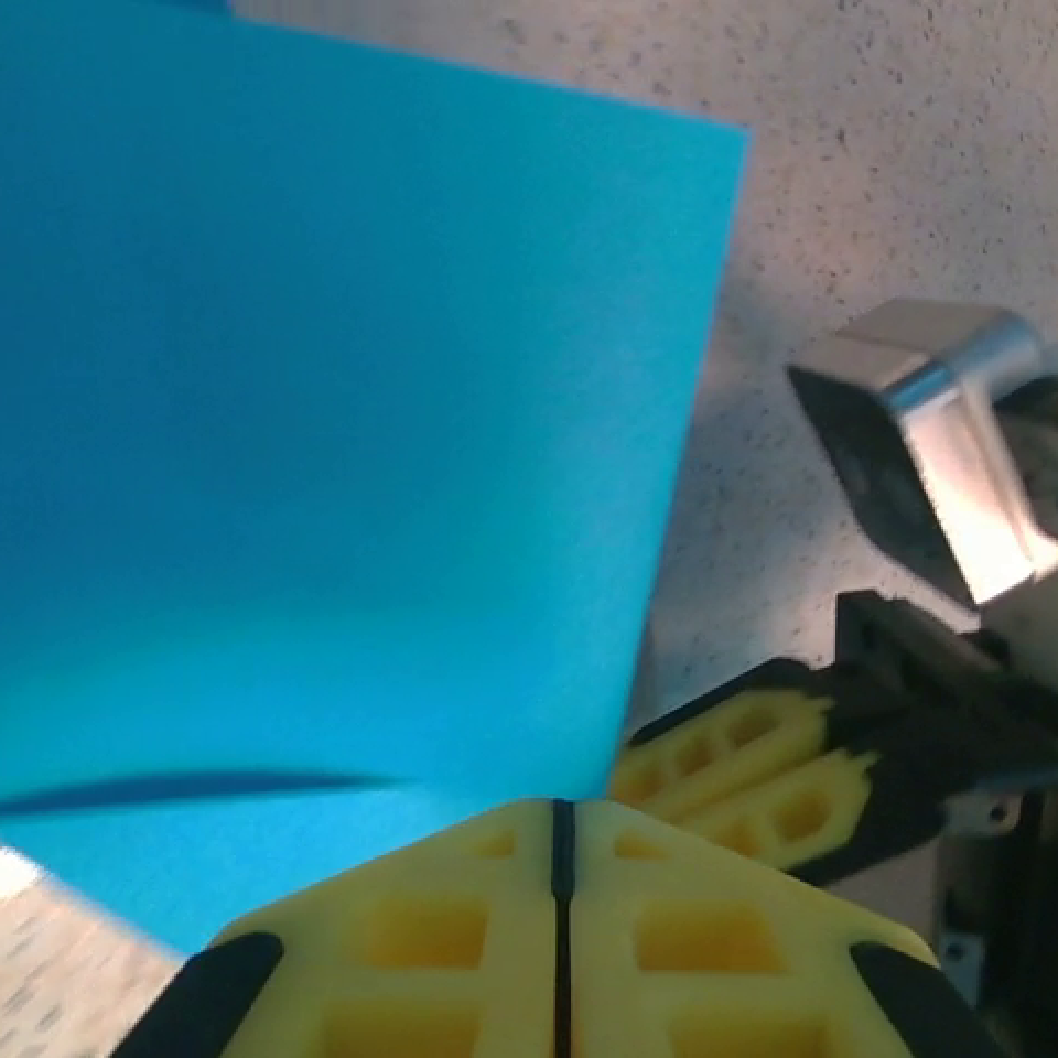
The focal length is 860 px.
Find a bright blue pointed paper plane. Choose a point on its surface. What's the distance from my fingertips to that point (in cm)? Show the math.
Where the fingertips would meet: pixel (564, 843), depth ≈ 9.3 cm
Bright blue pointed paper plane: pixel (320, 331), depth ≈ 10.9 cm
Ahead = object depth − fingertip depth = 10.9 − 9.3 = 1.6 cm
Right of the fingertips ≈ -3.1 cm
Down from the fingertips ≈ -5.9 cm
Straight-line distance = √(ahead² + right² + down²) = √(1.6² + (-3.1)² + (-5.9)²) = 6.9 cm
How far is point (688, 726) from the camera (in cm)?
16.6
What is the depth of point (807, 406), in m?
0.148
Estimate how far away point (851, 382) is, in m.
0.126
